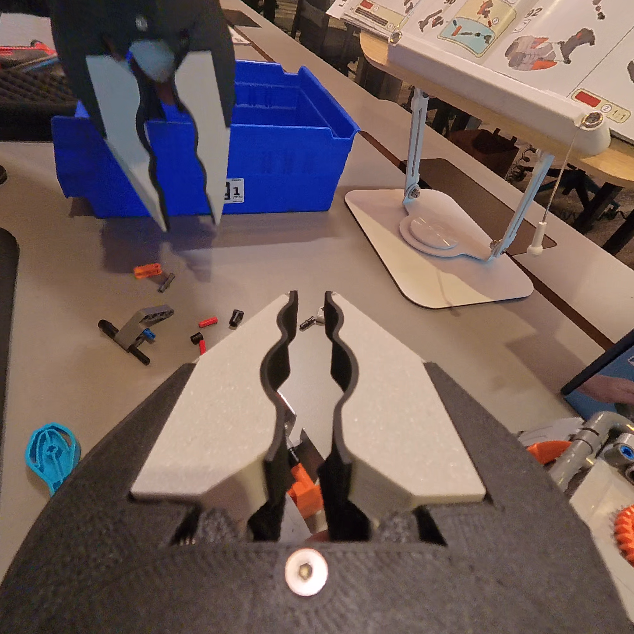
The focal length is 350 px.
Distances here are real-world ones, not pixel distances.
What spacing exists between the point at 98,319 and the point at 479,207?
1.665 feet

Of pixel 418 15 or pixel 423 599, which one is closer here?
pixel 423 599

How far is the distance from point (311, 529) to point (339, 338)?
160mm

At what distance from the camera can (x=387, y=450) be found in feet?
0.232

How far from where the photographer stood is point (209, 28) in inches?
8.33

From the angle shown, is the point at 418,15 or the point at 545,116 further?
the point at 418,15

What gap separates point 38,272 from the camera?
0.311m

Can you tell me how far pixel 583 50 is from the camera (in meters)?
0.269

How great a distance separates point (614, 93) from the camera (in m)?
0.256

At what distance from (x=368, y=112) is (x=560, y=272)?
1.650ft

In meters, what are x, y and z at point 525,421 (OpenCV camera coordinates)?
(0.170, 0.086, 0.287)

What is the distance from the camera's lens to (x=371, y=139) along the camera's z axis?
639 millimetres

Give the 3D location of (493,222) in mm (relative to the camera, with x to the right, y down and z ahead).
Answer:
(246, -130, 502)

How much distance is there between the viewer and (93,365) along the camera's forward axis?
25.9 cm

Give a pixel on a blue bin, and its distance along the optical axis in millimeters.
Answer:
[290,145], 369 millimeters

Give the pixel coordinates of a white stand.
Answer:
[450, 272]

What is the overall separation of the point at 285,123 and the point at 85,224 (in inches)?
13.08

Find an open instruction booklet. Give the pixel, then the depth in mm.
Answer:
(550, 13), 285 mm

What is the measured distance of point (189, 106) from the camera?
22.4 cm
